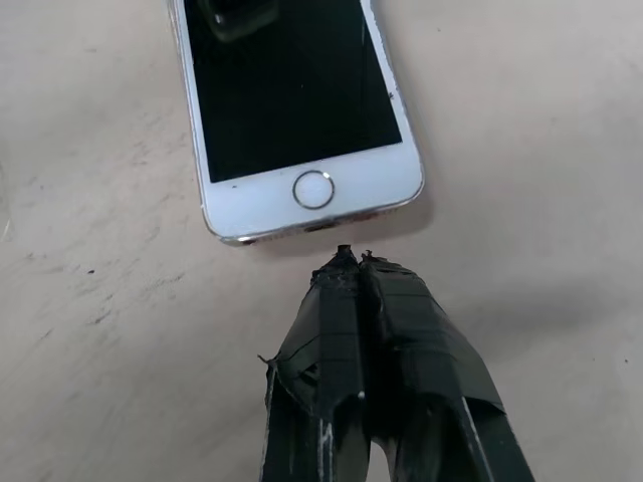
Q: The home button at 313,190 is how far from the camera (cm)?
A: Around 10.4 cm
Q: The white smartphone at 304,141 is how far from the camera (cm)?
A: Around 10.7 cm
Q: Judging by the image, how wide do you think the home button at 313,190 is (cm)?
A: Around 1.0 cm
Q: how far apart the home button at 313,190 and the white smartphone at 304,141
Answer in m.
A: Around 0.014 m
